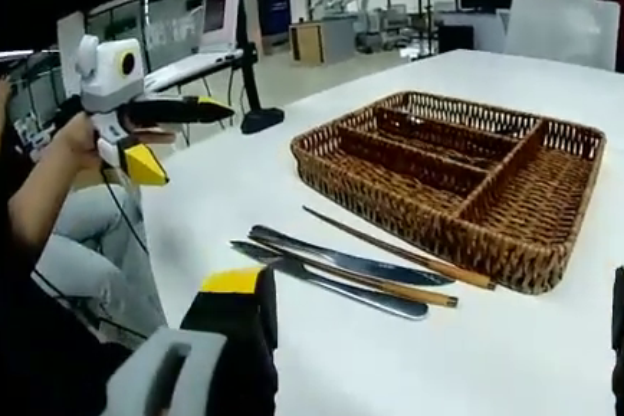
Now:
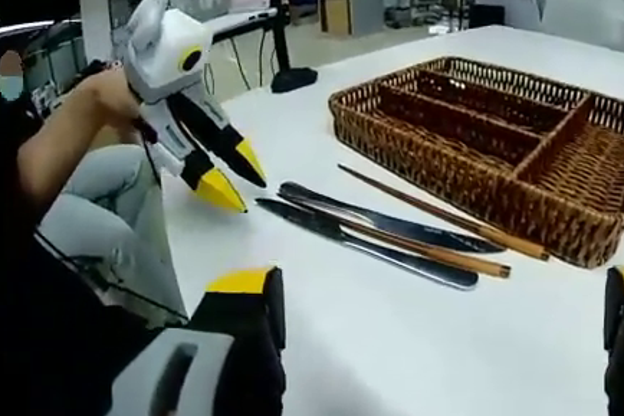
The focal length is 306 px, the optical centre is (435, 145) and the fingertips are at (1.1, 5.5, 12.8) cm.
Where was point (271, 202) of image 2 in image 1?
[243, 244]
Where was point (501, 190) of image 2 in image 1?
[444, 228]
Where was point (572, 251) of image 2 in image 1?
[517, 280]
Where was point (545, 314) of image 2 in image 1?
[491, 340]
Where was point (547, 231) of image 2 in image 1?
[490, 262]
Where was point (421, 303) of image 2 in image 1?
[379, 332]
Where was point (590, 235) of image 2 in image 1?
[530, 265]
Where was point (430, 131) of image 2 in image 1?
[387, 169]
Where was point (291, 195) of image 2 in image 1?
[260, 236]
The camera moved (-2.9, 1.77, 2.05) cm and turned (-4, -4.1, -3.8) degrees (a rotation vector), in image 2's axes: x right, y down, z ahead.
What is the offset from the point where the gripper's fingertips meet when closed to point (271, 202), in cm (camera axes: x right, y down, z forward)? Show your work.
In image 1: (243, 244)
Lens distortion: too large to triangulate
Estimated depth ~ 26.9 cm
Right of the camera ~ -16.4 cm
Down from the camera ~ 5.7 cm
From the fingertips = (right, down, depth) - fingertips = (-16.4, 5.7, 26.9) - (1.1, 5.5, 12.8) = (-17.5, 0.2, 14.1) cm
Would closing now pinch that exact spot? no
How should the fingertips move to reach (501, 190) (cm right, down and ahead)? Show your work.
In image 1: (444, 228)
Lens distortion: small
Without the rotation = (444, 228) rotated by (4, 4.1, 3.8) degrees = (461, 207)
Shift in x = 461 - 501 = -40 px
Pixels from centre = 461 - 435 = 26 px
Depth = (focal length * move right - pixels from centre * move ahead) / shift = (306 * (-2.9) - 26 * 2.05) / (-40) = (-887.4 - 53.3) / (-40) = -940.7 / (-40) = 23.5 cm
Right of the camera = (x - centre x) * depth / focal length = (501 - 435) * 23.5 / 306 = 5.1 cm
Down from the camera = (y - centre y) * depth / focal length = (190 - 145) * 23.5 / 306 = 3.5 cm
From the fingertips = (right, down, depth) - fingertips = (5.1, 3.5, 23.5) - (1.1, 5.5, 12.8) = (4.0, -2.0, 10.7) cm
Would closing now pinch that exact spot? no
